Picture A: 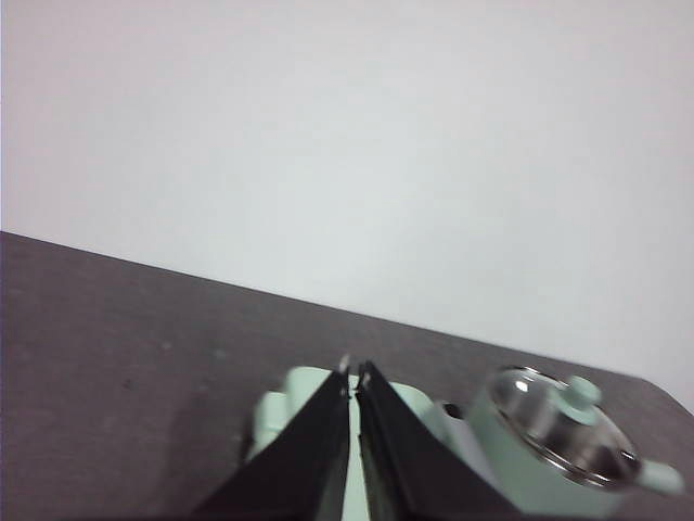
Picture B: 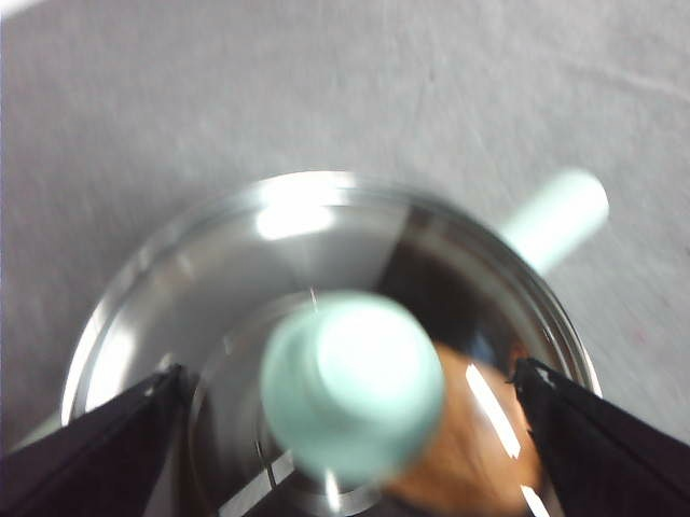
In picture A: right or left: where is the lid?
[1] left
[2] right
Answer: 2
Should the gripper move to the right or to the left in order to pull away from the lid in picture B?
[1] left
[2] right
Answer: 2
